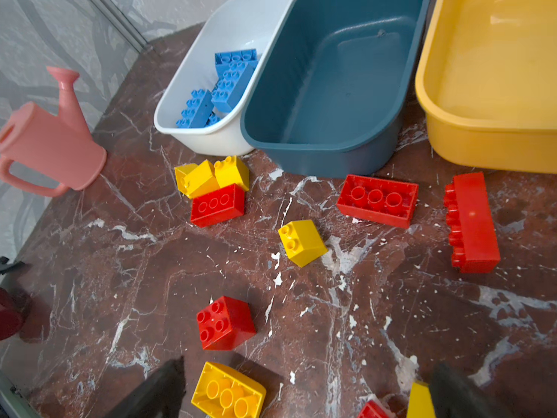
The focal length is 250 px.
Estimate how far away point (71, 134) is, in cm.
45.6
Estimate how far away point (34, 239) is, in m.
0.497
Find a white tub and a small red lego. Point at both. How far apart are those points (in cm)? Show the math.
White tub: at (243, 24), depth ≈ 41.5 cm
Small red lego: at (226, 327), depth ≈ 21.6 cm
Offset in the image plane ≈ 39.1 cm
Depth offset = 41.5 - 21.6 = 19.9 cm
Straight-line distance = √(offset in the image plane² + depth offset²) = √(39.1² + 19.9²) = 43.9 cm
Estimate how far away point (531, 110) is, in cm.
21.8
